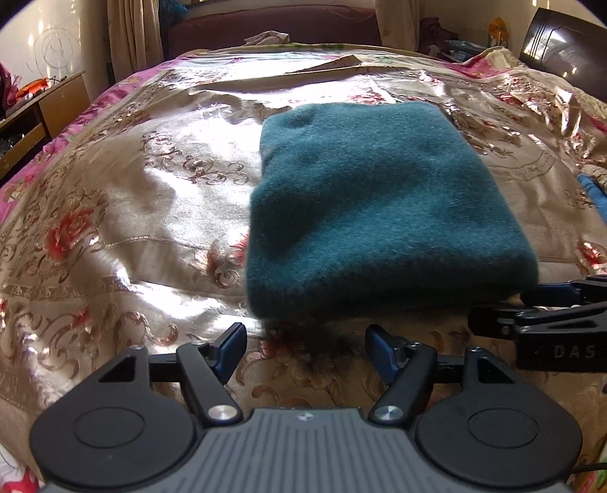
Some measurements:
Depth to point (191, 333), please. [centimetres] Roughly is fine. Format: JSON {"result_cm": 17}
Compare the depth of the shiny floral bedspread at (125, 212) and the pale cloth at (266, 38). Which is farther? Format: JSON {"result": "pale cloth"}
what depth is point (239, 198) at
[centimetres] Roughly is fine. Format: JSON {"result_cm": 27}
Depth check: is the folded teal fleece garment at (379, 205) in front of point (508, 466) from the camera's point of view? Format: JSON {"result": false}
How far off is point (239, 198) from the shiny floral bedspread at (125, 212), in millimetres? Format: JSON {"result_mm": 126}
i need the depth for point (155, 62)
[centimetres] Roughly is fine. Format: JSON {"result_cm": 151}
